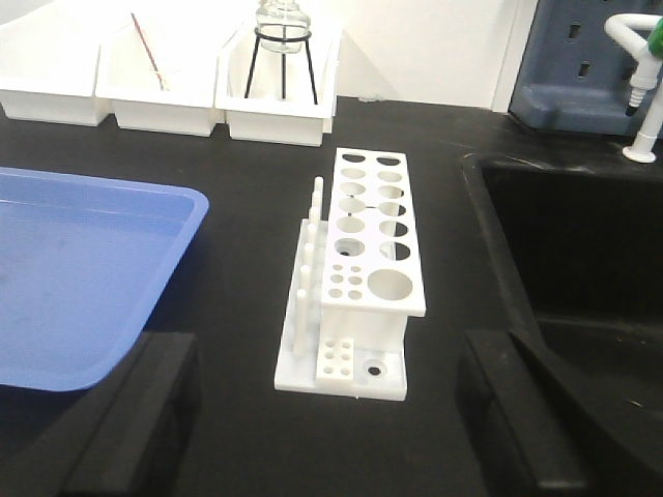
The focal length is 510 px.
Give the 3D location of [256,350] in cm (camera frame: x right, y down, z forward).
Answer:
(-6.1, 9.4, 41.6)

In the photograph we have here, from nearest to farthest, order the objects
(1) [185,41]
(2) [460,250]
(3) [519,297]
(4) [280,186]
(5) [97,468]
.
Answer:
(5) [97,468] → (3) [519,297] → (2) [460,250] → (4) [280,186] → (1) [185,41]

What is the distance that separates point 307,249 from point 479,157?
40.5 centimetres

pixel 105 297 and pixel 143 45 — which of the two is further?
pixel 143 45

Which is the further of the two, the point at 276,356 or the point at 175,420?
the point at 276,356

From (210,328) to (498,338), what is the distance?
0.353 meters

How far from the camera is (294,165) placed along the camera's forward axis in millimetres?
675

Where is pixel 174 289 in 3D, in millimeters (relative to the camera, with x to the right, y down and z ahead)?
(-142, 50, 466)

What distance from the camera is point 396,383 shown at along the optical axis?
0.390 meters

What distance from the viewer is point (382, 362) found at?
40.4 cm

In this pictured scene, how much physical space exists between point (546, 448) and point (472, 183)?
60.8cm

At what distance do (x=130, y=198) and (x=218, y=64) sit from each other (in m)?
0.234

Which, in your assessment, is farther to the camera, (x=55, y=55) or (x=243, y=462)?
(x=55, y=55)

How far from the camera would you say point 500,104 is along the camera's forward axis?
873mm

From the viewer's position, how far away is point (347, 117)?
0.818 m

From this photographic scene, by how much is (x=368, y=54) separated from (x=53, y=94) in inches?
18.65

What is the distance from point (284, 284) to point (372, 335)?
0.392 ft

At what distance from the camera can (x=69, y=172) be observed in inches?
24.50

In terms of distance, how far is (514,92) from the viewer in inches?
33.39

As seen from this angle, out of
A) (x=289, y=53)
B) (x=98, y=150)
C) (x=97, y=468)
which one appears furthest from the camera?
(x=289, y=53)

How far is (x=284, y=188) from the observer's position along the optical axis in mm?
625

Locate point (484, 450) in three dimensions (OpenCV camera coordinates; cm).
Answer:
(2.9, 4.1, 9.9)

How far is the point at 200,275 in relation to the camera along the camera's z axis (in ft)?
1.589
